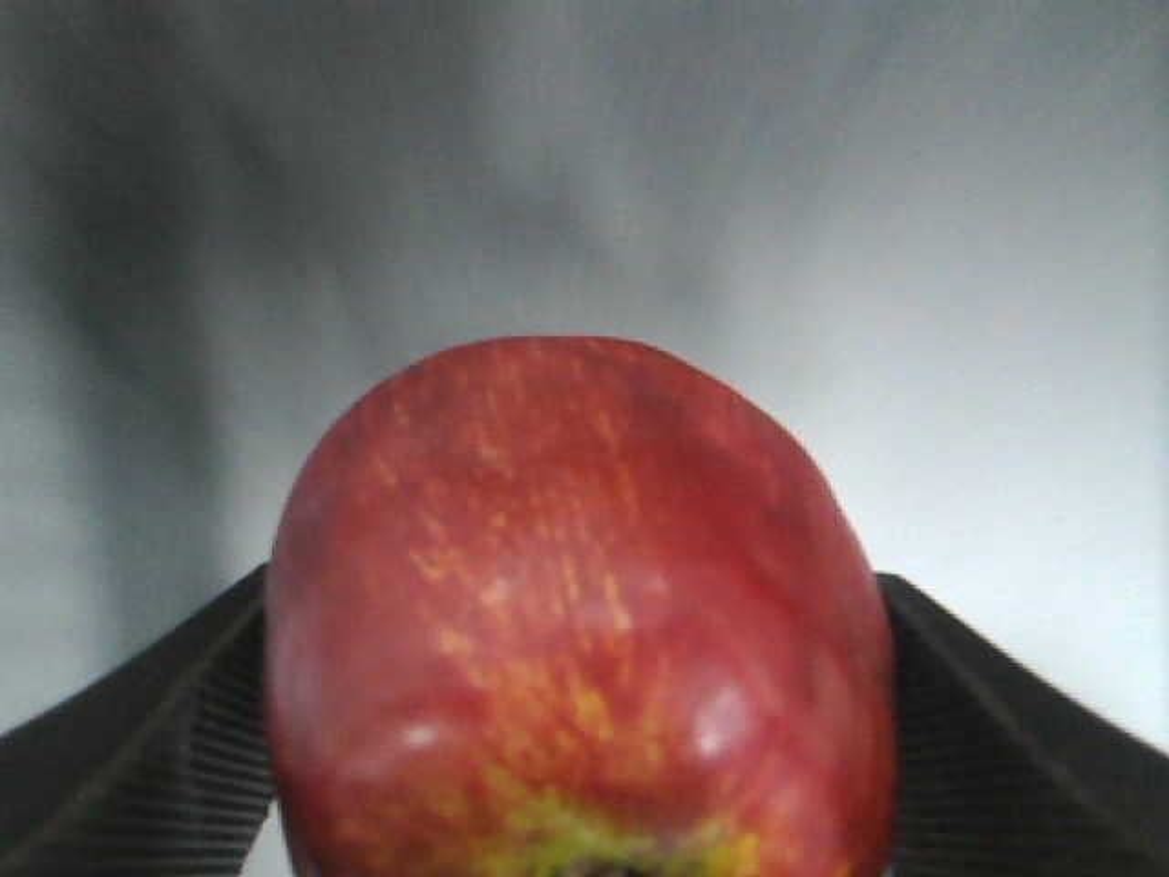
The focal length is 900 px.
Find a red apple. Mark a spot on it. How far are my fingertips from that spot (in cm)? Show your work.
Where the fingertips would meet: pixel (585, 631), depth ≈ 12.0 cm
Red apple: pixel (581, 644), depth ≈ 7.7 cm
Forward = object depth - fingertip depth = 7.7 - 12.0 = -4.3 cm
Right of the fingertips ≈ 0.0 cm
Down from the fingertips ≈ -1.0 cm
Straight-line distance = √(forward² + right² + down²) = √((-4.3)² + 0.0² + (-1.0)²) = 4.4 cm
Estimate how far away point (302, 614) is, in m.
0.09
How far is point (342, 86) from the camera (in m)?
0.23
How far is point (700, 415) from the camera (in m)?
0.10
